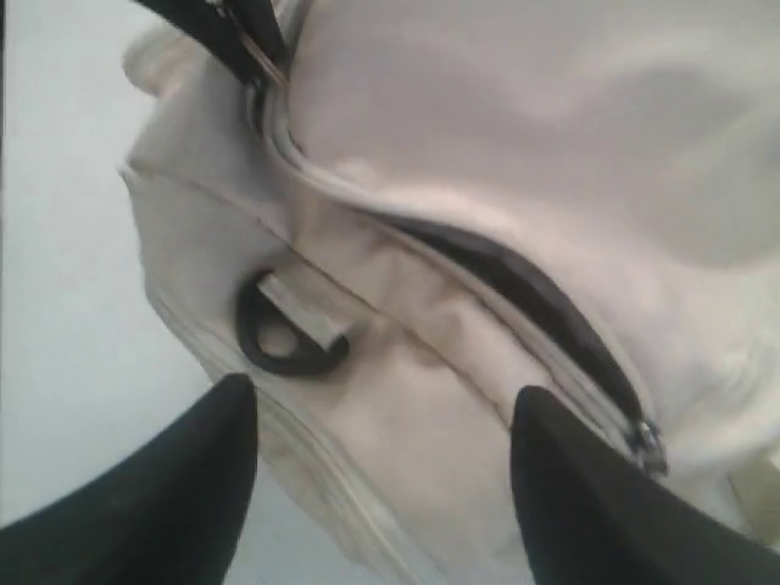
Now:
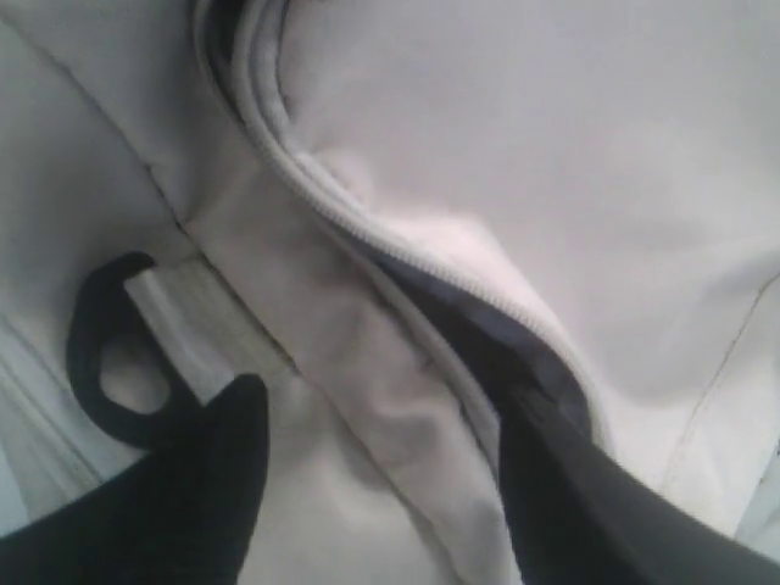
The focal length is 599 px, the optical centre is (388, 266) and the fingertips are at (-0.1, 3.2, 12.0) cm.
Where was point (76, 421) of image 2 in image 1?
[251, 370]
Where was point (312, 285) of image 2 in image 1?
[367, 255]
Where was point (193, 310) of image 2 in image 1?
[301, 290]
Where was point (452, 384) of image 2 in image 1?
[467, 287]
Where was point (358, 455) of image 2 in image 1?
[421, 349]
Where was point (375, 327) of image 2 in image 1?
[409, 267]
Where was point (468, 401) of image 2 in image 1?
[480, 293]
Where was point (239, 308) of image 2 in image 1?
[332, 284]
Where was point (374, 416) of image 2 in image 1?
[420, 319]
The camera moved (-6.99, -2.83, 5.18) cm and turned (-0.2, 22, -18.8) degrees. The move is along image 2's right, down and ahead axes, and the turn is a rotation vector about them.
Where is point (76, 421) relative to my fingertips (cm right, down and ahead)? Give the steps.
In image 1: (251, 370)
Lens distortion: small
Without the rotation = (251, 370) rotated by (0.2, -22, 18.8) degrees = (-59, 286)
Disparity in x = -59 - 76 = -135 px
Pixels from centre = -59 - 388 = -447 px
Depth = (focal length * move right - pixels from centre * move ahead) / disparity = (599 * (-6.99) - (-447) * 5.18) / (-135) = (-4187.01 - (-2315.46)) / (-135) = -1871.55 / (-135) = 13.9 cm
Right of the camera = (x - centre x) * depth / focal length = (76 - 388) * 13.9 / 599 = -7.2 cm
Down from the camera = (y - centre y) * depth / focal length = (421 - 266) * 13.9 / 599 = 3.6 cm
Offset = (right, down, depth) - fingertips = (-7.2, 3.6, 13.9) - (-0.1, 3.2, 12.0) = (-7.1, 0.4, 1.9) cm
Is that point where the fingertips would close? no
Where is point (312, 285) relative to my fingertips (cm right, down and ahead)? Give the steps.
In image 1: (367, 255)
Lens distortion: small
Without the rotation = (367, 255) rotated by (0.2, -22, 18.8) degrees = (132, 205)
Disparity in x = 132 - 312 = -180 px
Pixels from centre = 132 - 388 = -256 px
Depth = (focal length * move right - pixels from centre * move ahead) / disparity = (599 * (-6.99) - (-256) * 5.18) / (-180) = (-4187.01 - (-1326.08)) / (-180) = -2860.93 / (-180) = 15.9 cm
Right of the camera = (x - centre x) * depth / focal length = (312 - 388) * 15.9 / 599 = -2.0 cm
Down from the camera = (y - centre y) * depth / focal length = (285 - 266) * 15.9 / 599 = 0.5 cm
Offset = (right, down, depth) - fingertips = (-2.0, 0.5, 15.9) - (-0.1, 3.2, 12.0) = (-1.9, -2.7, 3.9) cm
Is that point where the fingertips would close? no
